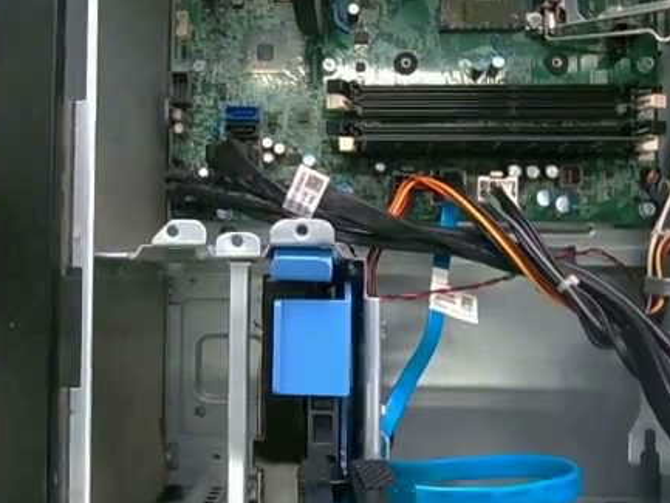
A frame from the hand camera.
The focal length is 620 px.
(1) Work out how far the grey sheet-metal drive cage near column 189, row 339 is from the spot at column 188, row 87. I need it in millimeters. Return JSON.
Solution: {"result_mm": 130}
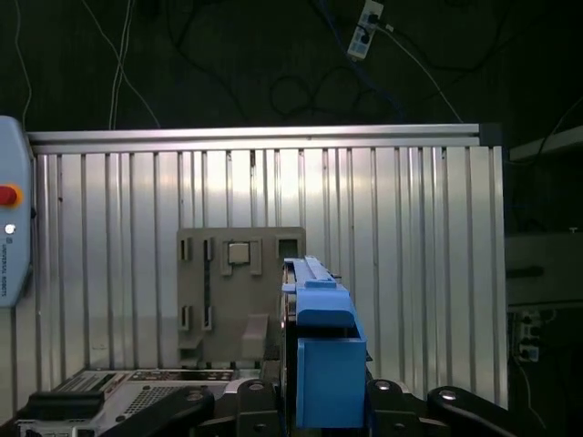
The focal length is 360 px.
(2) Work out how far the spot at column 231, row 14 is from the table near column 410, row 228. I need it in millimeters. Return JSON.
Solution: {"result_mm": 1245}
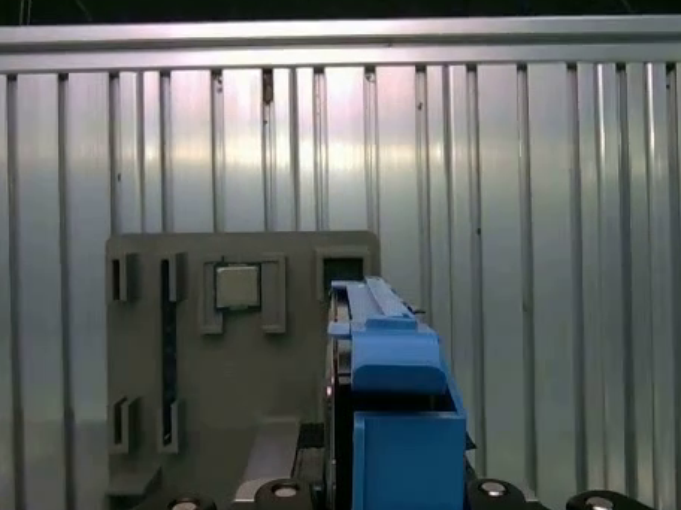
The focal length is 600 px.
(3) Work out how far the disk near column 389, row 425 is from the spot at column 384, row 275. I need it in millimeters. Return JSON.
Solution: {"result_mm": 353}
